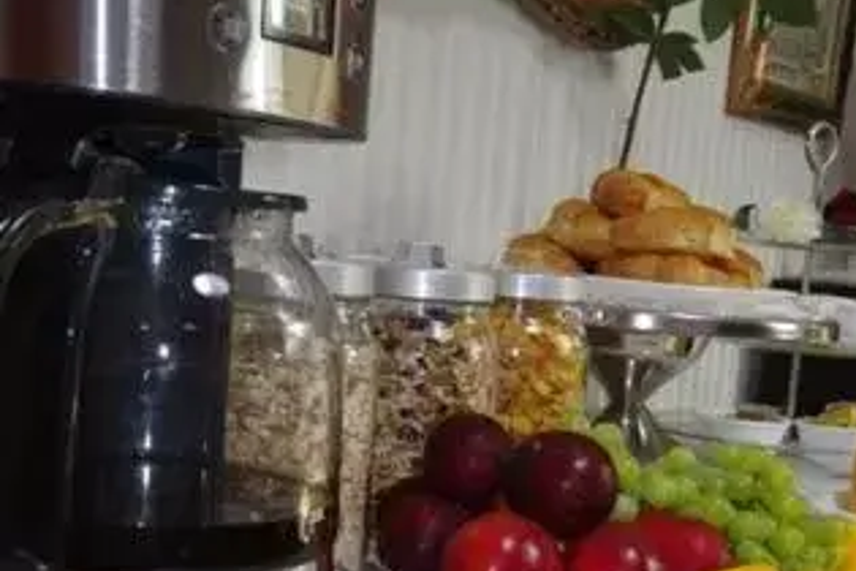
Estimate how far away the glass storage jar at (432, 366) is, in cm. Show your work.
Opposite edges: (385, 261), (379, 500)
Actual size ≈ 15.7 cm
Size in pixels = √((385 - 379)² + (500 - 261)²) = 239 px
Focal length ≈ 1540 px
Depth = focal length × actual size / size in pixels = 1540 × 15.7 / 239 = 101.2 cm
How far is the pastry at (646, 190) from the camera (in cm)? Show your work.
Opposite edges: (590, 203), (683, 190)
Actual size ≈ 8.2 cm
Size in pixels = √((683 - 590)² + (203 - 190)²) = 94 px
Depth = focal length × actual size / size in pixels = 1540 × 8.2 / 94 = 134.3 cm
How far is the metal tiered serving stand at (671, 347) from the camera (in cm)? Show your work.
Opposite edges: (583, 318), (836, 337)
Actual size ≈ 21.5 cm
Size in pixels = √((836 - 583)² + (337 - 318)²) = 254 px
Depth = focal length × actual size / size in pixels = 1540 × 21.5 / 254 = 130.4 cm
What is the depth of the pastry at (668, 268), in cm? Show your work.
Opposite edges: (598, 268), (738, 277)
Actual size ≈ 11.8 cm
Size in pixels = √((738 - 598)² + (277 - 268)²) = 140 px
Depth = focal length × actual size / size in pixels = 1540 × 11.8 / 140 = 129.8 cm
